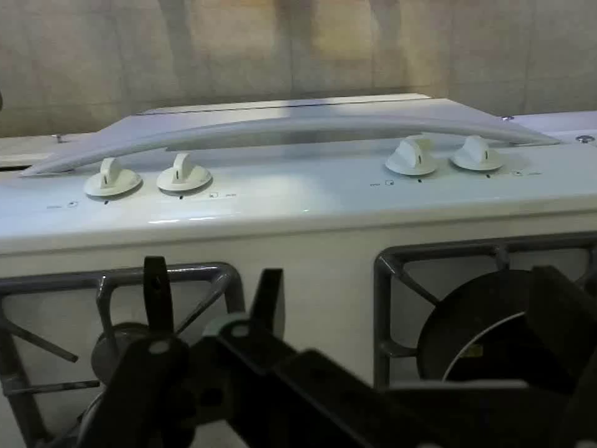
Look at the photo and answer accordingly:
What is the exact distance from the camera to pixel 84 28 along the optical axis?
49.13 inches

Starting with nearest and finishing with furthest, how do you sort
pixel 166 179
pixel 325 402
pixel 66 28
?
pixel 325 402
pixel 166 179
pixel 66 28

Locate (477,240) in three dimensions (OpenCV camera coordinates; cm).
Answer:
(18.7, 1.7, 46.5)

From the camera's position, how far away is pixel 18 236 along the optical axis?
0.452 metres

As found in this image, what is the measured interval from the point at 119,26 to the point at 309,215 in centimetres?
107.2

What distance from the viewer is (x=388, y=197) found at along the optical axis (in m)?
0.454

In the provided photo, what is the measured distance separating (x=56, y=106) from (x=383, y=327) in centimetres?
120.5

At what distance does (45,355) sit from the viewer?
1.730 feet

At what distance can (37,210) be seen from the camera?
1.556ft

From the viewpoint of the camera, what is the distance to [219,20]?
1.253 meters

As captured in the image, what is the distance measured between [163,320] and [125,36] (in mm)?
1088

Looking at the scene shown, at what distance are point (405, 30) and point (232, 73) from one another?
1.641ft

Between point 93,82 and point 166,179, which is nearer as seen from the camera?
point 166,179

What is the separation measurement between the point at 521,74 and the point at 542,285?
1393mm

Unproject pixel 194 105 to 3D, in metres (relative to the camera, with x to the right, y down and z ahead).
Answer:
(-0.297, -0.340, 1.329)

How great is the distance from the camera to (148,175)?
0.520 meters

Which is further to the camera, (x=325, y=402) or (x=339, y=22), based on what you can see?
(x=339, y=22)

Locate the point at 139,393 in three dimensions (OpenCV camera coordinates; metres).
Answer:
(-0.032, 0.034, 0.094)

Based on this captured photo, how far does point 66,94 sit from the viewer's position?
4.294 feet

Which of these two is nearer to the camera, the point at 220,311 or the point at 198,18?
the point at 220,311

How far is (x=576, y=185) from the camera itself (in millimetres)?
457

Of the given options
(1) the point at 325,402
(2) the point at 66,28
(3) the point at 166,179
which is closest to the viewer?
(1) the point at 325,402

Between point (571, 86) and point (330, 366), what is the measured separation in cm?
155.4
